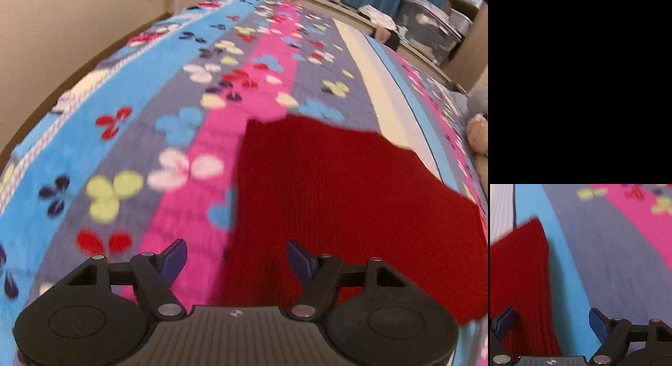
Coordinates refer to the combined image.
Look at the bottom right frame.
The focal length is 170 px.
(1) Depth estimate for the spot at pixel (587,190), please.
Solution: 39.8 centimeters
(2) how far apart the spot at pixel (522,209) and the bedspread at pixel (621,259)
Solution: 31.9 centimeters
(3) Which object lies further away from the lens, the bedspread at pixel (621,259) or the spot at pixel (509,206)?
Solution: the spot at pixel (509,206)
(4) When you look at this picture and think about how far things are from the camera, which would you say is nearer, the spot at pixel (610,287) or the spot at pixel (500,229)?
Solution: the spot at pixel (610,287)
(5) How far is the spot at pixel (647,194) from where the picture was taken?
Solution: 33.6 centimeters
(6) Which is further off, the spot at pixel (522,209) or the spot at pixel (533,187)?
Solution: the spot at pixel (533,187)
